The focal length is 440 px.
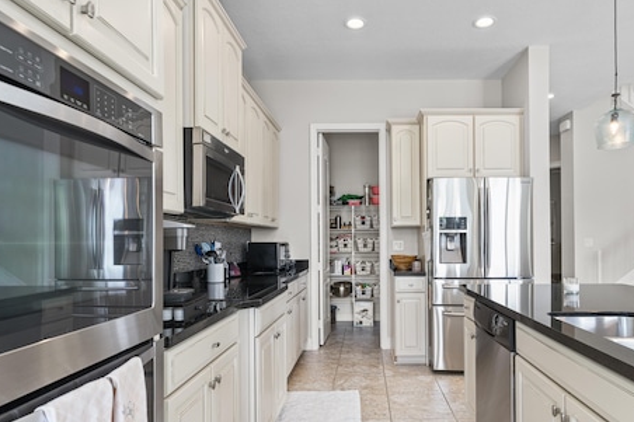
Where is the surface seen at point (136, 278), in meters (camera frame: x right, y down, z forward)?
(-0.47, 0.18, 1.22)

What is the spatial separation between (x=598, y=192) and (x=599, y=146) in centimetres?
401

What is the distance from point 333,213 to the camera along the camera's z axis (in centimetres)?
624

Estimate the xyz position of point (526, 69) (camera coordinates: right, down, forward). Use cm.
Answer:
(195, -132, 393)

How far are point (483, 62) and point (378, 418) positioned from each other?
3414 millimetres

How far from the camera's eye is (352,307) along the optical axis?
6.00 m

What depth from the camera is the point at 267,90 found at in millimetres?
4936

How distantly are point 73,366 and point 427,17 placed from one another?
3.40 metres

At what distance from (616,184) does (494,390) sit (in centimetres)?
552

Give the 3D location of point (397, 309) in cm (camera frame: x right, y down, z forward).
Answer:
(80, 96, 419)

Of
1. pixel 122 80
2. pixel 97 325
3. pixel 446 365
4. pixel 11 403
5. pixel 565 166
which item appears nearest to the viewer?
pixel 11 403

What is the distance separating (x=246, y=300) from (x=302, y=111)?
310 cm

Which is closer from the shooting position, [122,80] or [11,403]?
[11,403]

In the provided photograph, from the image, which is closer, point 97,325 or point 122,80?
point 97,325

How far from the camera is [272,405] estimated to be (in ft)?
8.46

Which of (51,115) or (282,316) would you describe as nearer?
(51,115)

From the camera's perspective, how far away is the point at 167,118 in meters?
1.98

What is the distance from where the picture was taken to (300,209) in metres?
4.81

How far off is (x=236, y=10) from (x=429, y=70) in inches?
80.8

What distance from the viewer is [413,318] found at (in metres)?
4.16

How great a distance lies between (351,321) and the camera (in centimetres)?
613

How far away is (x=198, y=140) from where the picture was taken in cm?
216

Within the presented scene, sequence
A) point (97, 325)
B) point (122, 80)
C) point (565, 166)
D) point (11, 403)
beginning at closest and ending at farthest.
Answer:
point (11, 403) → point (97, 325) → point (122, 80) → point (565, 166)
